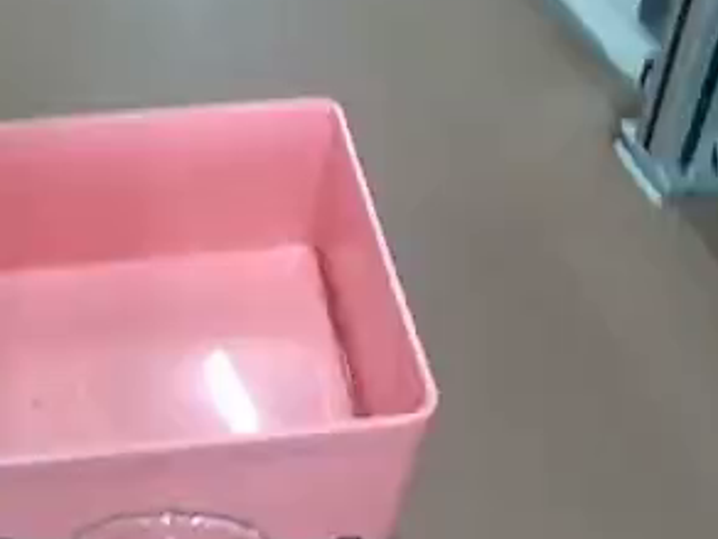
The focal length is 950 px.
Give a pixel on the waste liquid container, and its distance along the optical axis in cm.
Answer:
(45, 338), 52.9 cm

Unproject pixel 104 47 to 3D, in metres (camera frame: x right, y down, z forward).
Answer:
(-0.219, -0.190, 0.799)

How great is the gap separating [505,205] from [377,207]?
0.276ft

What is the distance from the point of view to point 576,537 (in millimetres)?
454

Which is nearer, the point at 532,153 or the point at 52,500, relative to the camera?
the point at 52,500

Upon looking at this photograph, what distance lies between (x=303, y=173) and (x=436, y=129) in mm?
181

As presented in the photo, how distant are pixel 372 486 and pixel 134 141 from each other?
25.1 cm

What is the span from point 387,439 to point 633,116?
45.2 centimetres

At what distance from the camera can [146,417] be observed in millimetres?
490

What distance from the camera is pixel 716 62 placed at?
63.5 centimetres

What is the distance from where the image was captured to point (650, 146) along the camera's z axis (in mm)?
683

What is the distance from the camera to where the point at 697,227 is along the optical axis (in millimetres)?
641

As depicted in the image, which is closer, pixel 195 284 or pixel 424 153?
pixel 195 284

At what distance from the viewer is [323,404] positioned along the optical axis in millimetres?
505

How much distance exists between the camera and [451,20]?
2.796 feet

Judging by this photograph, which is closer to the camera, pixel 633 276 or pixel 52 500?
pixel 52 500

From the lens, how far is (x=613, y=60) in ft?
2.65

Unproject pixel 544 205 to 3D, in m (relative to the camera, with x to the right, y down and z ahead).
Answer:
(0.120, -0.042, 0.650)
